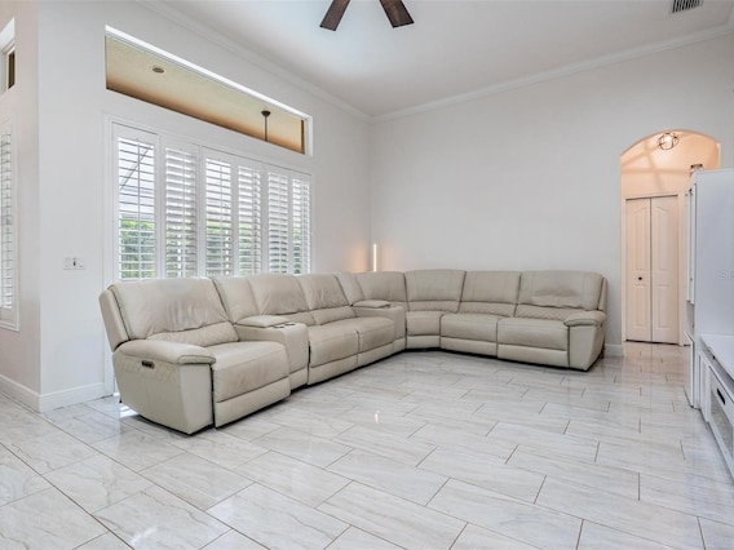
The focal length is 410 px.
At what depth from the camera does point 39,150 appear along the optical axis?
3028mm

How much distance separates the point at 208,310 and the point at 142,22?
8.77ft

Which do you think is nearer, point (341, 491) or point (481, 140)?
point (341, 491)

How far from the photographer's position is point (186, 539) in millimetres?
1629

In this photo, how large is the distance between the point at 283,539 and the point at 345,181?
5266 mm

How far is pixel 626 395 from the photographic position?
347 centimetres

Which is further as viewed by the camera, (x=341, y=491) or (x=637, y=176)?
(x=637, y=176)

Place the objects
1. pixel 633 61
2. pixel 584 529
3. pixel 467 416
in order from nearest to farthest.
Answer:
pixel 584 529
pixel 467 416
pixel 633 61

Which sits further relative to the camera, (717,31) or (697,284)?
(717,31)

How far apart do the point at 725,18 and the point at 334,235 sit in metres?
4.86

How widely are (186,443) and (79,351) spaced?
4.83 ft

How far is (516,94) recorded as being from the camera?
555cm

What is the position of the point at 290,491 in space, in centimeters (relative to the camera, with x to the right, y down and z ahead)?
(-38, 106, 199)

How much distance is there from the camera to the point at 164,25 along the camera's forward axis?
12.4ft

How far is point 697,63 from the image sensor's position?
4.51 meters

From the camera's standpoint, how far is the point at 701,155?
563 centimetres

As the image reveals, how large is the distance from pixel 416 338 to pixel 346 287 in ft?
3.65

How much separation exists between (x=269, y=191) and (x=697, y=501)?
4514mm

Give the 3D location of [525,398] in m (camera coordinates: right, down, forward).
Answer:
(1.31, 1.02, 3.43)

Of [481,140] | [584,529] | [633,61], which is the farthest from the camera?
[481,140]

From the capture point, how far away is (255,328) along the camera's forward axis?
353cm

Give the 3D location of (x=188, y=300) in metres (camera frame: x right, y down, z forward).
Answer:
(-1.52, 0.21, 3.40)

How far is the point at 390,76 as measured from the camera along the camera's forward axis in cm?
528
